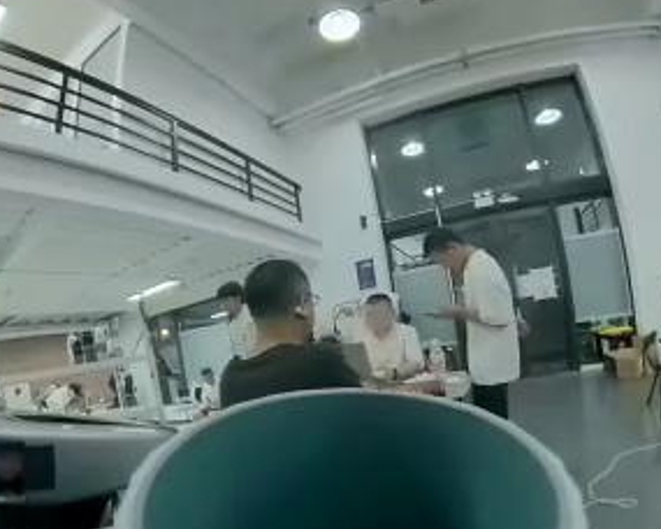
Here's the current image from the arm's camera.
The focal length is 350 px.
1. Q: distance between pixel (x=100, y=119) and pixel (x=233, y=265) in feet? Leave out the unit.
9.8
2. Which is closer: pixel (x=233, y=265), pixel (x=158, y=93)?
pixel (x=158, y=93)
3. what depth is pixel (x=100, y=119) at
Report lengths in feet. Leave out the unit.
9.8
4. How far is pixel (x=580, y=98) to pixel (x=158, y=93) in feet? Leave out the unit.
19.2
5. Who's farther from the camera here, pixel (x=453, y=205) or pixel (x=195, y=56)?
pixel (x=453, y=205)
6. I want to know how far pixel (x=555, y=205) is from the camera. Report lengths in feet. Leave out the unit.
15.5
